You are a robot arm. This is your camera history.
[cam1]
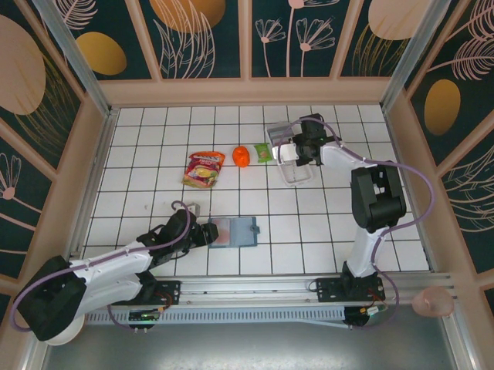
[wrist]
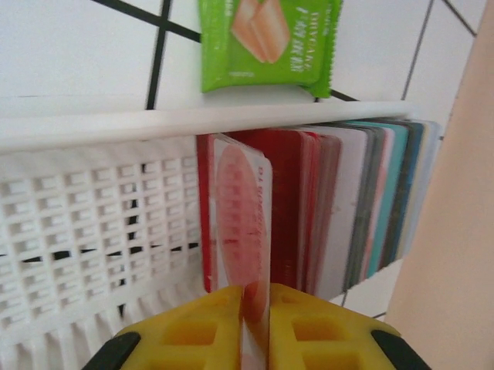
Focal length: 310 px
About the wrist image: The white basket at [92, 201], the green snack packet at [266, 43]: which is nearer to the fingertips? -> white basket
